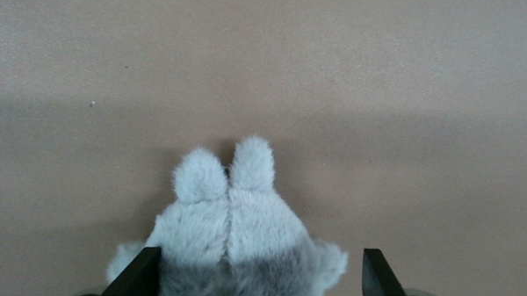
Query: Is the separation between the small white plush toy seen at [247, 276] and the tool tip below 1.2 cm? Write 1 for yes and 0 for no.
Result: 0
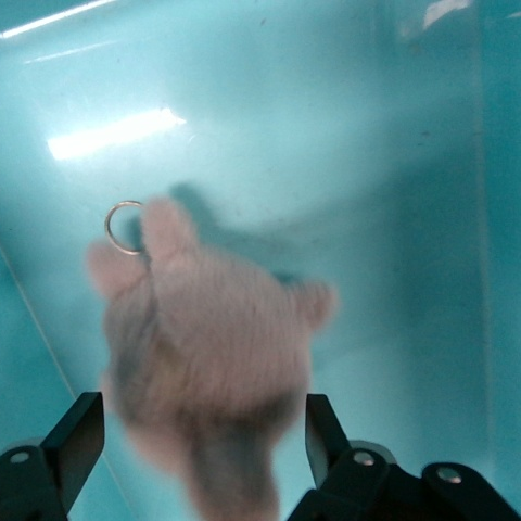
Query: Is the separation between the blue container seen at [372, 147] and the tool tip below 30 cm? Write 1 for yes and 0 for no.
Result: 1
